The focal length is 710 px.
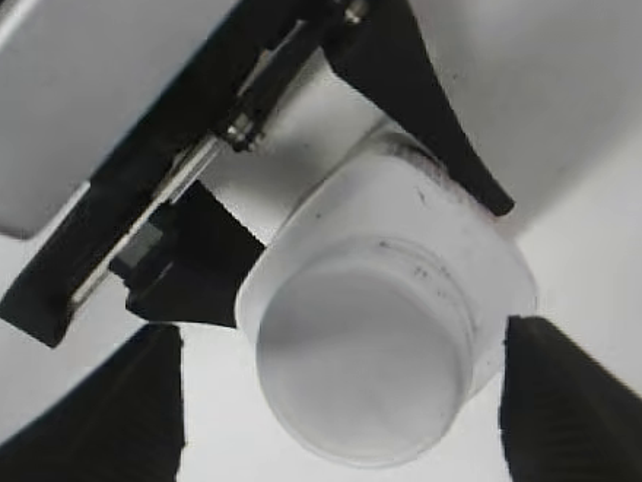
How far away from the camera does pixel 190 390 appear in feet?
0.932

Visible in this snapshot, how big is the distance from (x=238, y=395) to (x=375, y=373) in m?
0.163

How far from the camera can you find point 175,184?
0.191 meters

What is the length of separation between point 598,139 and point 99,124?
0.182 m

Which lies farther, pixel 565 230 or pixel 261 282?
pixel 565 230

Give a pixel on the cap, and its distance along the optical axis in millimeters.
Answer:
[368, 354], 126 millimeters

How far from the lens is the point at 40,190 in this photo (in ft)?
0.333

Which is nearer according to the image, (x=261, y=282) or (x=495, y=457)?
(x=261, y=282)

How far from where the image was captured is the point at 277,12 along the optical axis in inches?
5.80

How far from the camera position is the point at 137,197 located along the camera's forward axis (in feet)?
0.573

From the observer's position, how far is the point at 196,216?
200 mm

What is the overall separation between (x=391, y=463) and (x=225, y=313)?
7.3 cm

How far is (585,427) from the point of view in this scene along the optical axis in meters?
0.085

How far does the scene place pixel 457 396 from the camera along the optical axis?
4.95 inches

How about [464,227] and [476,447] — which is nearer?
[464,227]

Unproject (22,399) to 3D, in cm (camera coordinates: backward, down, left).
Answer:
(-30.0, 6.4, 12.1)

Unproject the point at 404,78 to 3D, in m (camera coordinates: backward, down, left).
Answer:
(-0.166, -0.038, -0.020)
